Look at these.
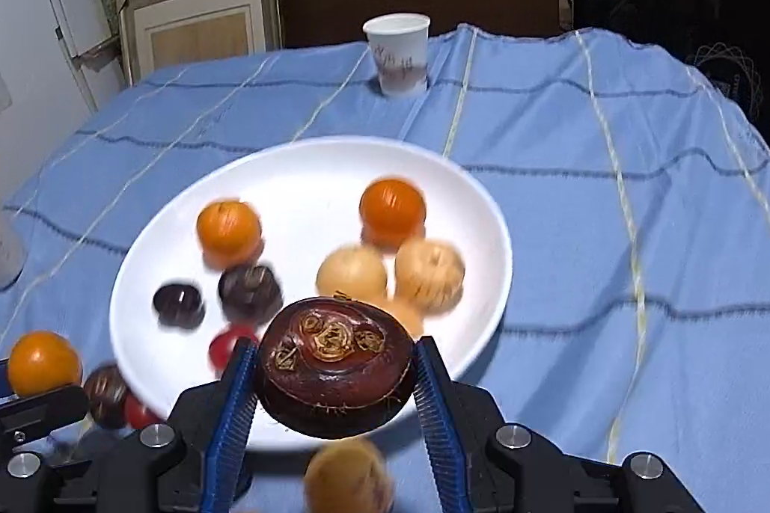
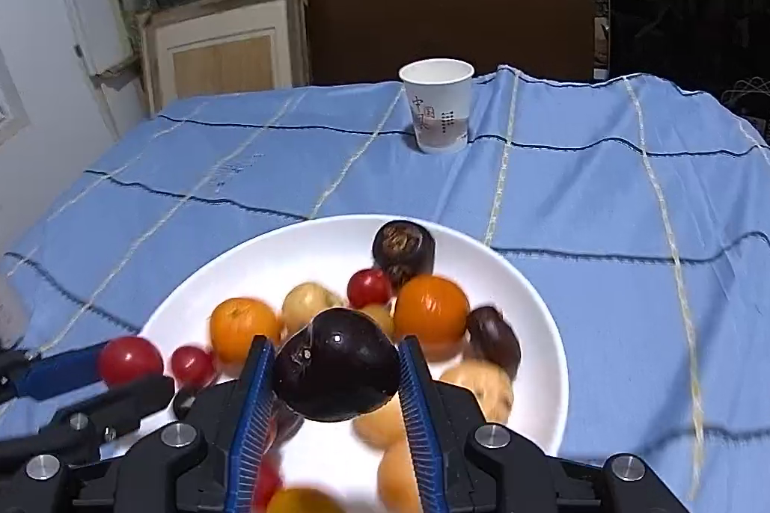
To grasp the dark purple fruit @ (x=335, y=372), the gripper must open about 3 centimeters.
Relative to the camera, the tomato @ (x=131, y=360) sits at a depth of 17 centimeters.
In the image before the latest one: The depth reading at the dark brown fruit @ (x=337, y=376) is 11 centimeters.
